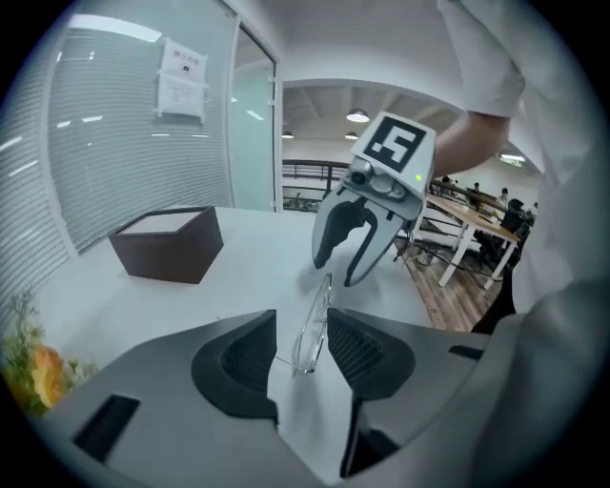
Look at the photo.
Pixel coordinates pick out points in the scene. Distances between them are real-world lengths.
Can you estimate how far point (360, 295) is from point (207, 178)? Just about 1121 mm.
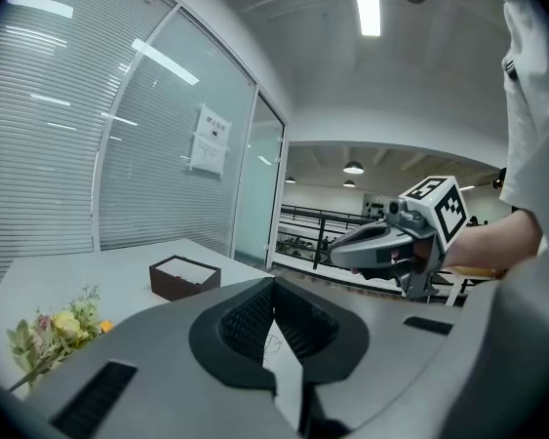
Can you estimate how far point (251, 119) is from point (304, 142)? Just about 1387 mm.
